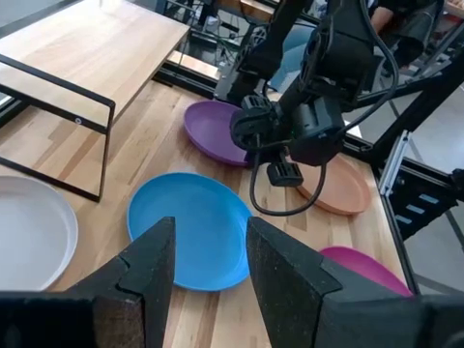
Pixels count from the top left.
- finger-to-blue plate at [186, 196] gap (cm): 39.6
